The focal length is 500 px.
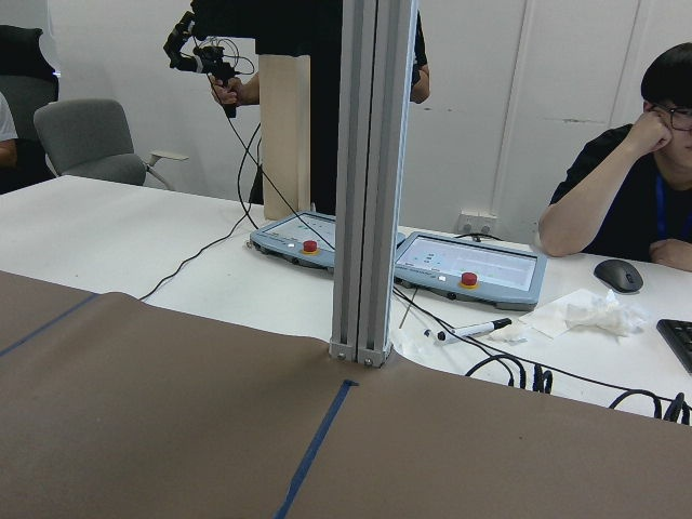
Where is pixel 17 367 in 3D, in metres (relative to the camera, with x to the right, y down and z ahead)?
(-0.373, 0.124, 0.564)

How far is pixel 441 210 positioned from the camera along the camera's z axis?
2.468 metres

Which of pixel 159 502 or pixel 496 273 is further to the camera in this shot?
pixel 496 273

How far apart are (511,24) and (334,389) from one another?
6.566 ft

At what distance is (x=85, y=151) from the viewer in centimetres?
206.0

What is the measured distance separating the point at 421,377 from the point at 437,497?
0.154 metres

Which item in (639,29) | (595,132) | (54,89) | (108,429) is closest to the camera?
(108,429)

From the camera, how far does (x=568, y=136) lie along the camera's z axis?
217.5 cm

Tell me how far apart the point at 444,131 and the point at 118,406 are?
205.8 centimetres

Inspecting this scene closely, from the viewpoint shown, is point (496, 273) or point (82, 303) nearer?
point (82, 303)

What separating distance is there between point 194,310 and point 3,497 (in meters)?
0.476

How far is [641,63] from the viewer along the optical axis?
6.514 ft

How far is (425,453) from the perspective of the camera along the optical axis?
472 mm

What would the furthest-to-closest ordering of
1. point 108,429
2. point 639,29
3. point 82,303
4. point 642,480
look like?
point 639,29, point 82,303, point 108,429, point 642,480

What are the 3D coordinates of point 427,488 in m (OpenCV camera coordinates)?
(0.070, 0.201, 0.437)

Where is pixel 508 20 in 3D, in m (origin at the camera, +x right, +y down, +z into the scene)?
(0.665, -0.981, 2.059)

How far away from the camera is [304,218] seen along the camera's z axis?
120.6cm

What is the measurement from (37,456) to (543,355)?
0.679m

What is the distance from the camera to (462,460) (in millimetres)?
466

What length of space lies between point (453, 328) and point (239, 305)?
0.377 m

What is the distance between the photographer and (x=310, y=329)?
2.735 feet

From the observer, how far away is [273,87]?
1137 mm

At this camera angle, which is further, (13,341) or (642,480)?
(13,341)
